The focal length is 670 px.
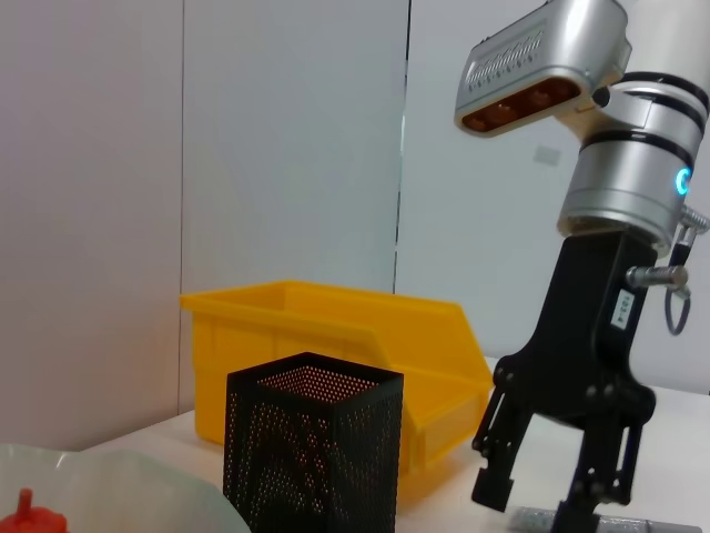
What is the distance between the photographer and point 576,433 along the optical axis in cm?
62.2

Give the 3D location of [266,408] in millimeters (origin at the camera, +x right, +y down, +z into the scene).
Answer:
(-42, 71, 347)

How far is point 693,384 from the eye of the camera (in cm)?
79.7

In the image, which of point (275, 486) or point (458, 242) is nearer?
point (275, 486)

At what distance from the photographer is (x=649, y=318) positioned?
0.813 meters

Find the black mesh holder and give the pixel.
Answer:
(313, 450)

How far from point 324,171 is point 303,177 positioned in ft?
0.137

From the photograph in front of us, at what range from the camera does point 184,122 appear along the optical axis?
607 millimetres

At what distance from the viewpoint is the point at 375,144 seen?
2.927ft

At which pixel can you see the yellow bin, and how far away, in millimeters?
[332,333], 465 millimeters

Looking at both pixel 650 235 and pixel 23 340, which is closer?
pixel 650 235

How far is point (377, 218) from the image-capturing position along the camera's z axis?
0.916 metres

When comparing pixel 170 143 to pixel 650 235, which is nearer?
pixel 650 235

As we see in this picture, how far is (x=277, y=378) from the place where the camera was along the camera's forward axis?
0.402 m

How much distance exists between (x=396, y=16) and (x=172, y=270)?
1.644ft

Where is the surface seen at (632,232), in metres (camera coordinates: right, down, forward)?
(0.138, -0.018, 0.330)

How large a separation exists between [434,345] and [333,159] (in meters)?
0.327

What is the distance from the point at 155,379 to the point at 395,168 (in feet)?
1.565

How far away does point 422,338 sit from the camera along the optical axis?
22.53 inches
